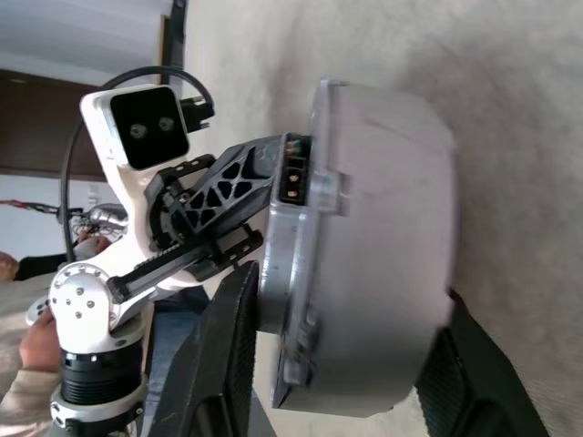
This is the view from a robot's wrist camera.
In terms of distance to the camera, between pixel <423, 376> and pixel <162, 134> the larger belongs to pixel <162, 134>.
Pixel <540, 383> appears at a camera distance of 86 mm.
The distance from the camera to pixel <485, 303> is 99 mm.
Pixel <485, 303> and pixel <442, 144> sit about 47 mm from each other.
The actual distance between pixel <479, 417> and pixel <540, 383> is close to 39 mm.
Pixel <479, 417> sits 60 mm from the camera.
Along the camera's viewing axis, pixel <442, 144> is 86 mm out.
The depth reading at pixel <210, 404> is 58 mm.
